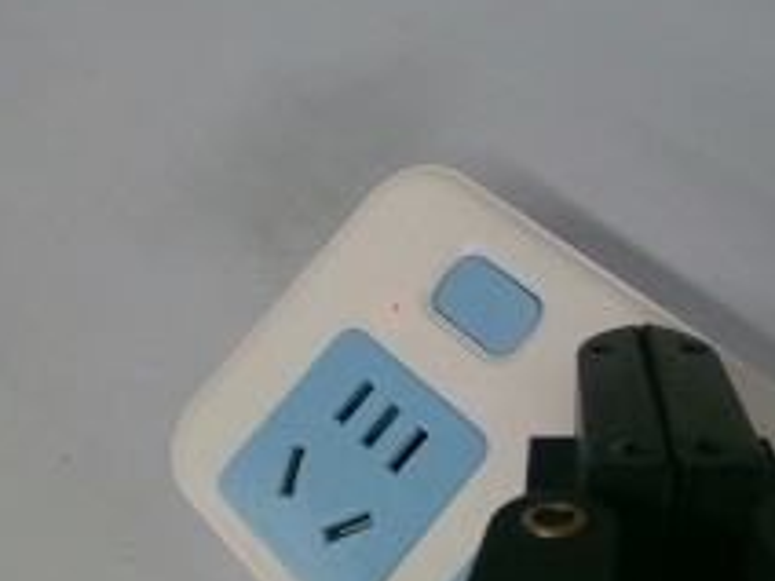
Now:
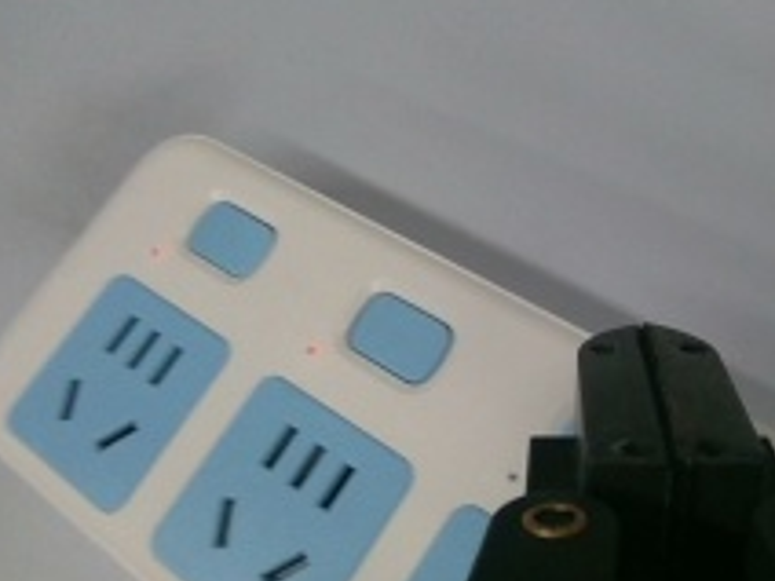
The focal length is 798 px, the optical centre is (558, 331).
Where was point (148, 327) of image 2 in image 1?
[386, 397]
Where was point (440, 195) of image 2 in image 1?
[697, 254]
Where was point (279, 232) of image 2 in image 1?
[548, 304]
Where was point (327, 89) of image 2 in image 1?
[562, 107]
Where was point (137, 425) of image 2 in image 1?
[373, 517]
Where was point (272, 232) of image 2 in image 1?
[539, 303]
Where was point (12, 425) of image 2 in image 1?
[226, 489]
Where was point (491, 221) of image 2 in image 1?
[760, 294]
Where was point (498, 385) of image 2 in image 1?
out of view
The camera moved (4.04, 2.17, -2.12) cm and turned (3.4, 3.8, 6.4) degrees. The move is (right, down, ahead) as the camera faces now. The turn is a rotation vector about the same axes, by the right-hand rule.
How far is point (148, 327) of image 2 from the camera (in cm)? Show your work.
Same point in image 1: (386, 397)
Lens distortion: small
Without the rotation = (386, 397) rotated by (-3.4, -3.8, -6.4) degrees = (340, 469)
Disparity in x = 340 - 148 = 192 px
Pixels from centre = 340 - 558 = -218 px
Depth = (focal length × move right - pixels from centre × move ahead) / disparity = (798 × 4.04 - (-218) × (-2.12)) / 192 = (3223.92 - 462.16) / 192 = 2761.76 / 192 = 14.4 cm
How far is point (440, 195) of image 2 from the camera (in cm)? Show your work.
Same point in image 1: (697, 254)
Lens distortion: small
Without the rotation = (697, 254) rotated by (-3.4, -3.8, -6.4) degrees = (636, 290)
Disparity in x = 636 - 440 = 196 px
Pixels from centre = 636 - 558 = 78 px
Depth = (focal length × move right - pixels from centre × move ahead) / disparity = (798 × 4.04 - 78 × (-2.12)) / 196 = (3223.92 - (-165.36)) / 196 = 3389.28 / 196 = 17.3 cm
